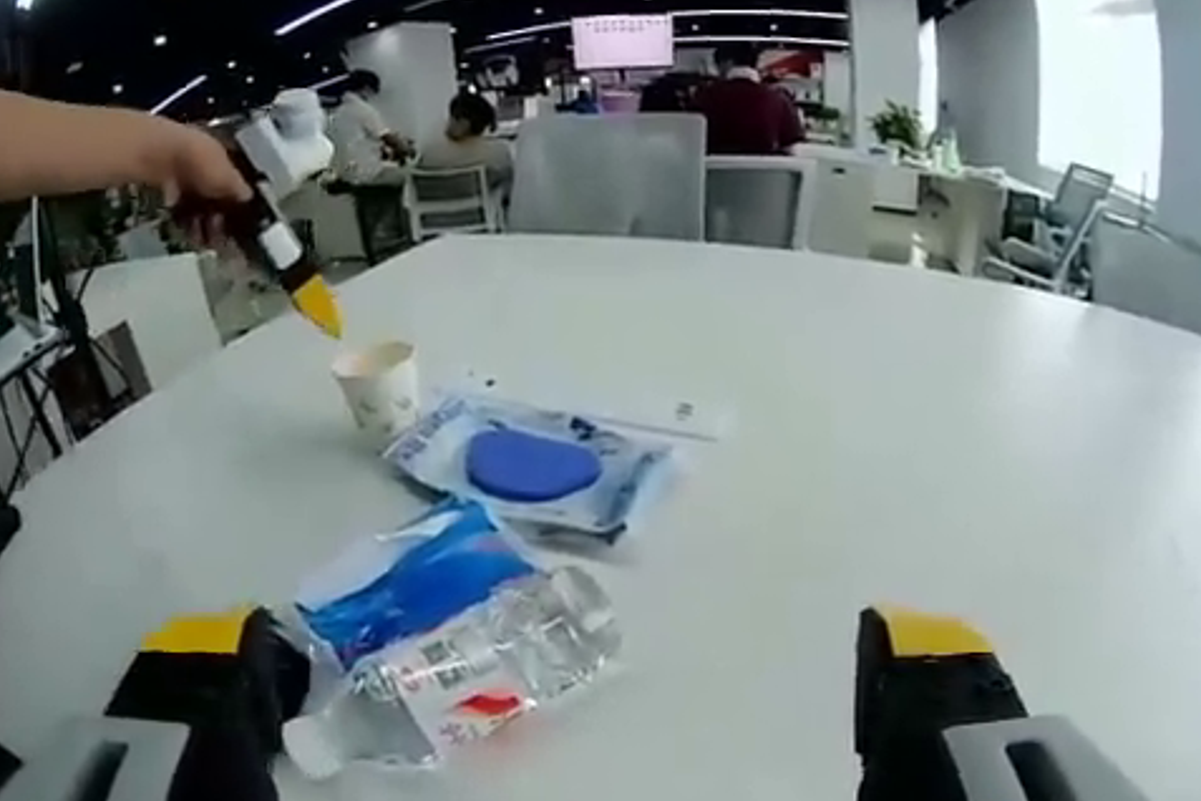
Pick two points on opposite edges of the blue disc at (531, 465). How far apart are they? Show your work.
Physical span: about 10.4 cm
Edges: (467, 465), (600, 465)
Span in pixels = 600 - 467 = 133 px
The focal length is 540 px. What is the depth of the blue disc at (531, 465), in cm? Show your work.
Depth = focal length * physical span / span in pixels = 540 * 10.4 / 133 = 42.2 cm
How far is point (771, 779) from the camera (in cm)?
19.1
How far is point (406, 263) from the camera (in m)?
1.061
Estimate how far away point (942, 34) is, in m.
3.429
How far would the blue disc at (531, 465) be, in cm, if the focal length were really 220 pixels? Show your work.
Depth = focal length * physical span / span in pixels = 220 * 10.4 / 133 = 17.2 cm
